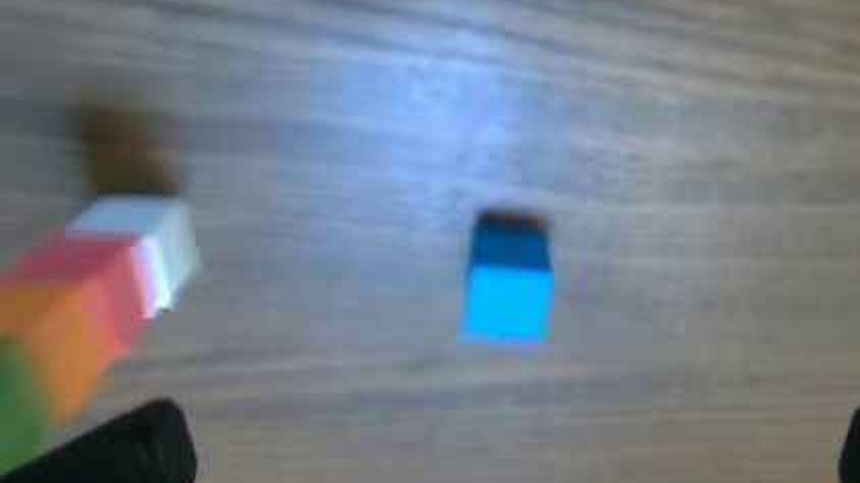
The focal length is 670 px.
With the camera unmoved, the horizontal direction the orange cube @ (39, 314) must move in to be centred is right.
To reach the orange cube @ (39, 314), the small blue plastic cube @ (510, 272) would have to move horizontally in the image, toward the left.
